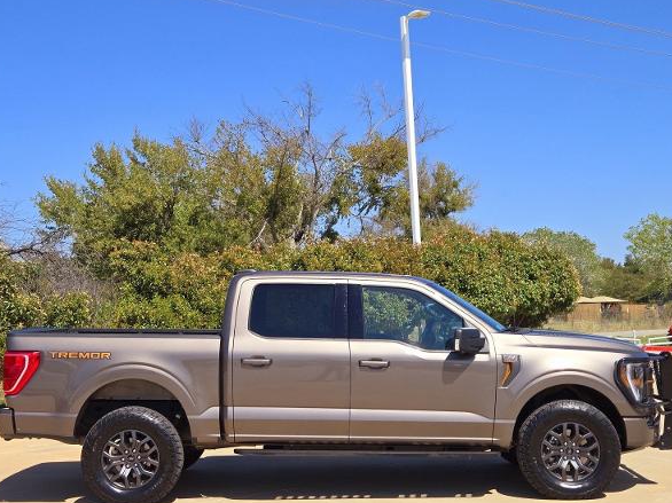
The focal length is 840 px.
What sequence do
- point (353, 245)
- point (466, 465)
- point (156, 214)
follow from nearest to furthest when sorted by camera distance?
1. point (466, 465)
2. point (353, 245)
3. point (156, 214)

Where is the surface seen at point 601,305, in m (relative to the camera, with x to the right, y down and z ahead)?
(21.34, 4.33, 67.20)

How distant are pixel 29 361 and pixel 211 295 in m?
8.58

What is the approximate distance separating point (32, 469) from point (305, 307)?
11.7 ft

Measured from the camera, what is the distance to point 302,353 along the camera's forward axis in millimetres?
6915

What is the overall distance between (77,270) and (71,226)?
8888 millimetres

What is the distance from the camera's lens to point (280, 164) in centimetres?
2953

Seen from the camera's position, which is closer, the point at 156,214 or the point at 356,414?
the point at 356,414

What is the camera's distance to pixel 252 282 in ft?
23.7

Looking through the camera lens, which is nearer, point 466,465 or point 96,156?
point 466,465

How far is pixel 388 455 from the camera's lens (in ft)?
22.7

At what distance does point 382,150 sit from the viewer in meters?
31.3

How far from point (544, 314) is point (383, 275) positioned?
548 inches

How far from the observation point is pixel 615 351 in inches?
277

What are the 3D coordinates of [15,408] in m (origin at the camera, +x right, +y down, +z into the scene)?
(-2.63, 1.29, 6.87)

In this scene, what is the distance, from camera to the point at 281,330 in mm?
7065

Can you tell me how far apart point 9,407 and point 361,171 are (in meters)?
25.7

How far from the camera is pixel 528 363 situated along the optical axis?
22.8 ft

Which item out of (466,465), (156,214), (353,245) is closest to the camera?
(466,465)

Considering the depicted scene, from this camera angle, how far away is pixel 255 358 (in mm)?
6891

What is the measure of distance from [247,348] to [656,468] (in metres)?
4.30

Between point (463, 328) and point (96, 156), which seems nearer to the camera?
point (463, 328)

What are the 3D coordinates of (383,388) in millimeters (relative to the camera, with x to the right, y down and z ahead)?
(391, 1130, 6872)
